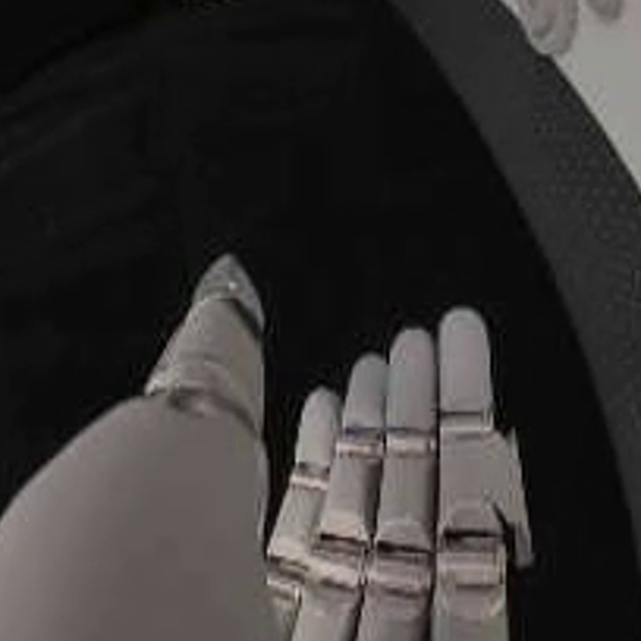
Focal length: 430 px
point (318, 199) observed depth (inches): 31.0
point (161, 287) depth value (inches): 28.5
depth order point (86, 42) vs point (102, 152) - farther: point (86, 42)
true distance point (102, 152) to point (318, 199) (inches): 20.2
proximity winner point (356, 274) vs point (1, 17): point (356, 274)
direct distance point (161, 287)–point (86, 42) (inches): 34.0
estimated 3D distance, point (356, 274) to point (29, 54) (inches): 44.7
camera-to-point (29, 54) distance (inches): 41.5
